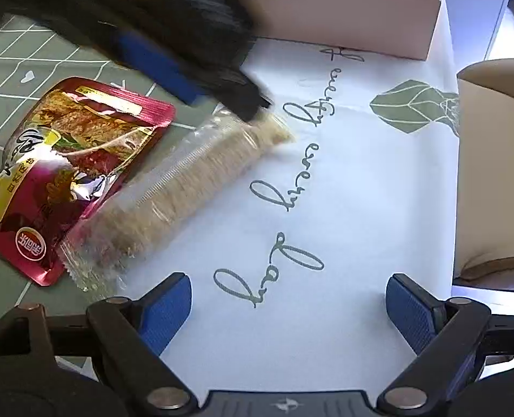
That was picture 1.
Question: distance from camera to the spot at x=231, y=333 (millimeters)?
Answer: 160

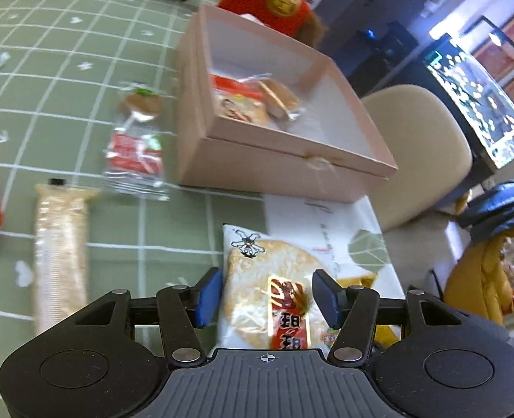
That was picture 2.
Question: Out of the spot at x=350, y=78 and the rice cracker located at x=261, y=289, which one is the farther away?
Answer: spot at x=350, y=78

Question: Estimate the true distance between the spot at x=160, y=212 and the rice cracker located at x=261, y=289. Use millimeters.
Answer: 85

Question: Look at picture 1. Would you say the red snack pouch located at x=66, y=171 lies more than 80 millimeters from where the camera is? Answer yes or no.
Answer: yes

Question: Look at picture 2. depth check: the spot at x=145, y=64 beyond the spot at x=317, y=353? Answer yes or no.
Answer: yes

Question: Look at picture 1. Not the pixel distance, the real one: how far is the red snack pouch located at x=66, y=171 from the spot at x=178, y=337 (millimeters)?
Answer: 108

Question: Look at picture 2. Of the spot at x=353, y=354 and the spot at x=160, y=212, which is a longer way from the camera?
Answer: spot at x=160, y=212

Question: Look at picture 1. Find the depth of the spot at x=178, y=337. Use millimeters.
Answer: 160

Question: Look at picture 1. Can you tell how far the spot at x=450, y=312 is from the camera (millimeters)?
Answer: 92

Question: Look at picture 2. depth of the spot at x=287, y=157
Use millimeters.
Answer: 193

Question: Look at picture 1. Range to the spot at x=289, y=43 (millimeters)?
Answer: 275

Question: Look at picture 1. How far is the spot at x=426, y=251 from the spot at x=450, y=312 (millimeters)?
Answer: 82

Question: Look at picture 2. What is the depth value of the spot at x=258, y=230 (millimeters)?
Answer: 213

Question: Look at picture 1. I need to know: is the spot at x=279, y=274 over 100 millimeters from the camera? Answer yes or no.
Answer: yes

